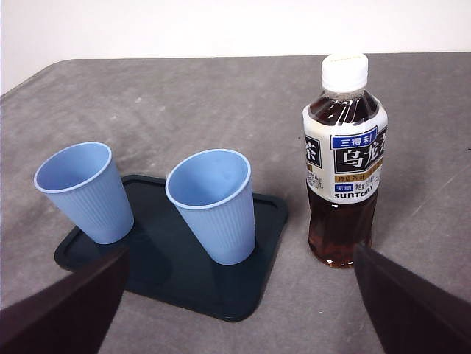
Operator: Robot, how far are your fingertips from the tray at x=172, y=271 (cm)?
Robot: 26.8 cm
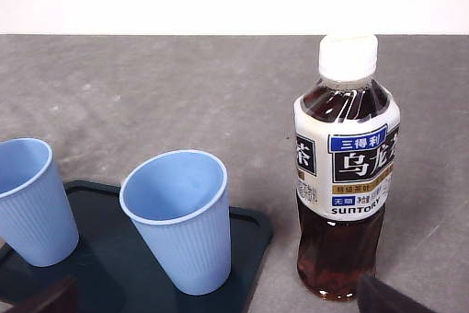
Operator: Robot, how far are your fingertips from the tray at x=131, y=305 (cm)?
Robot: 26.3 cm
